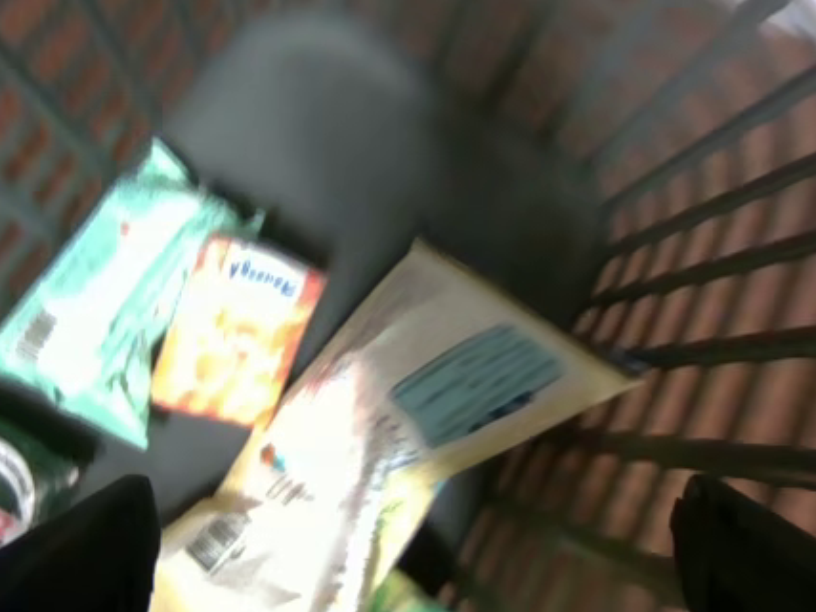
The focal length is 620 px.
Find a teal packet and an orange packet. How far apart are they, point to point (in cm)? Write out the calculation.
Teal packet: pixel (77, 335), depth ≈ 26.0 cm
Orange packet: pixel (251, 291), depth ≈ 26.5 cm
Offset across the image ≈ 7.5 cm
Depth offset = 26.5 − 26.0 = 0.5 cm
Total distance = √(offset across the image² + depth offset²) = √(7.5² + 0.5²) = 7.5 cm
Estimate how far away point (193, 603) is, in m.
0.240
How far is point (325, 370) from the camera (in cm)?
25.9
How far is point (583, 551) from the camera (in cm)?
20.3
